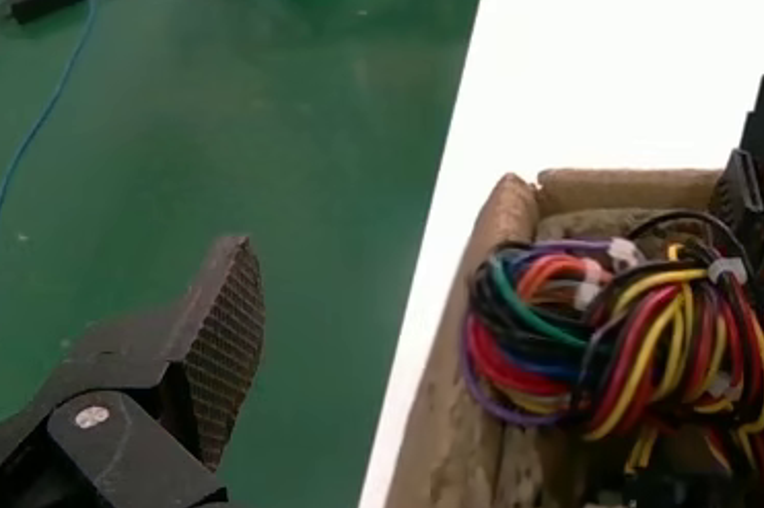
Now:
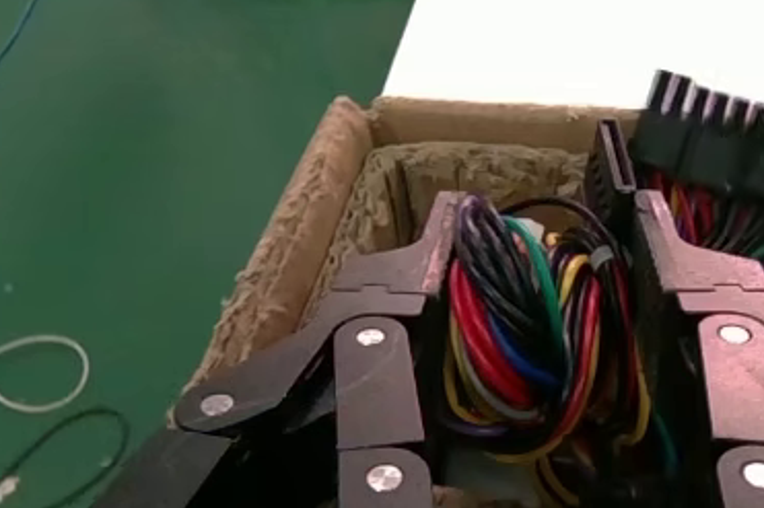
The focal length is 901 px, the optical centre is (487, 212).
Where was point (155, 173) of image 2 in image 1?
[202, 222]
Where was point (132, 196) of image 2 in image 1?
[181, 246]
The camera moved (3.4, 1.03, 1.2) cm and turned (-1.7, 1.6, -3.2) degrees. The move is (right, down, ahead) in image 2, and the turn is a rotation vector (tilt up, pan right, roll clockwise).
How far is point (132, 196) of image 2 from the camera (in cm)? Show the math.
Same point in image 1: (181, 246)
Lens distortion: small
Corrected for the turn = (181, 246) rotated by (1.7, -1.6, 3.2) degrees = (152, 201)
Disparity in x = 152 − 132 = 20 px
Pixels from centre = 152 − 487 = -335 px
Depth = (focal length × move right − pixels from centre × move ahead) ÷ disparity = (901 × 3.4 − (-335) × 1.2) ÷ 20 = (3063.4 − (-402)) ÷ 20 = 3465.4 ÷ 20 = 173.3 cm
